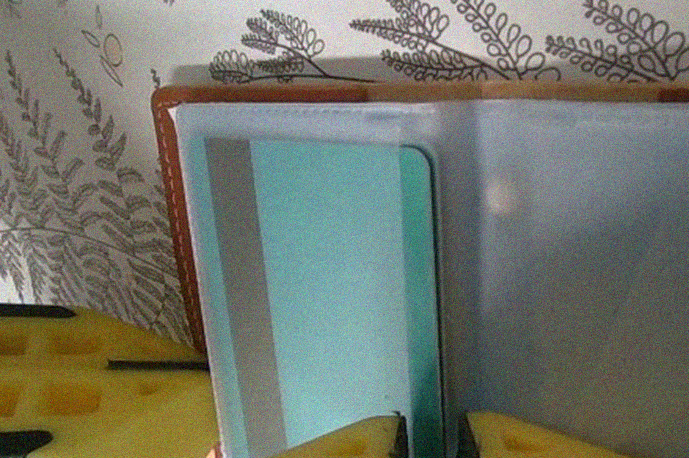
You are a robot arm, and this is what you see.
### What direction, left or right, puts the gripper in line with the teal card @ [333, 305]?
left

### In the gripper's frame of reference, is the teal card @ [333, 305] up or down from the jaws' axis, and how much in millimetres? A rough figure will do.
up by 14 mm

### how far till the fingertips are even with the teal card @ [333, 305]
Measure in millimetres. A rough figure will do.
about 16 mm

